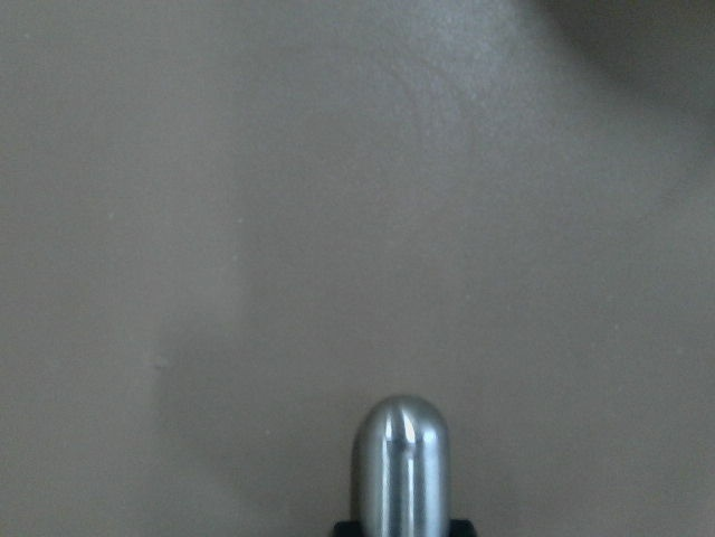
Camera distance of pixel (697,327)? (Unit: cm)
Answer: approx. 15.3cm
Is pixel (254,219) nearer than 20cm to the camera or not?
Answer: yes
Report the depth value at pixel (312,74). (Unit: cm)
Answer: approx. 15.9cm
